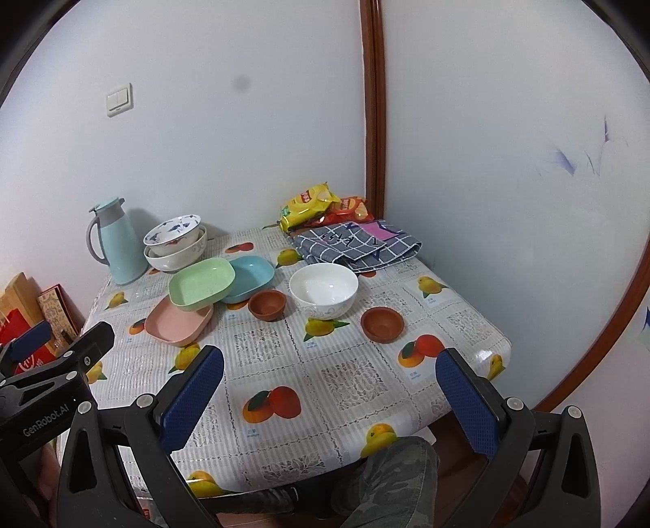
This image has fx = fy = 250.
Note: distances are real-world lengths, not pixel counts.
**Question:** How far is the point at (349, 325) to the point at (254, 360)?
**Answer:** ~17.2 cm

**Question:** Is the point at (167, 156) farther from the camera than the point at (196, 386), or is it the other way around?
**Answer:** The point at (167, 156)

**Question:** The point at (337, 372) is how far from the point at (326, 90)?
**Answer:** ~78.3 cm

**Question:** Does the gap between the lens and the point at (254, 360) exceed 20 cm? True or false?
**Answer:** True

